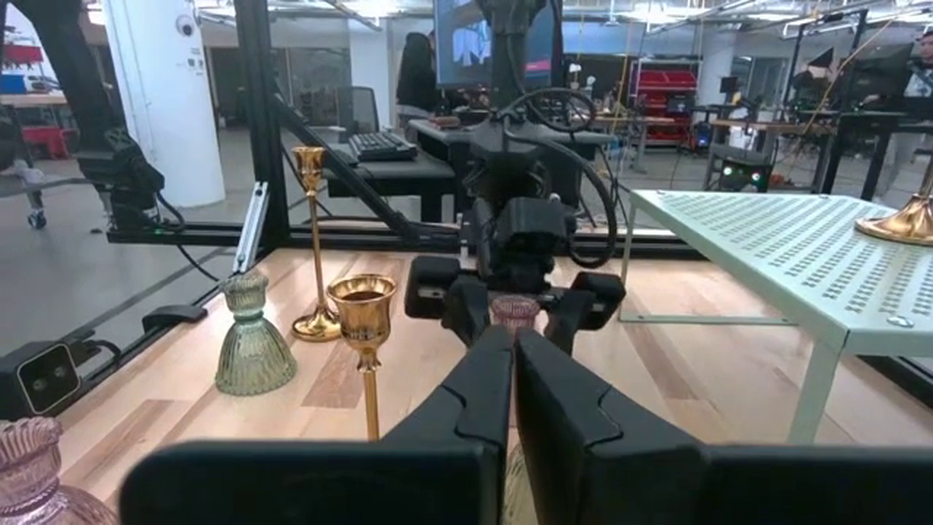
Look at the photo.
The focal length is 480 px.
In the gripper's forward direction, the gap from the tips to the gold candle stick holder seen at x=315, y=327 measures 14 inches.
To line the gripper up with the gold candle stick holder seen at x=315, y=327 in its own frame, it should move 7 inches left and 7 inches down.
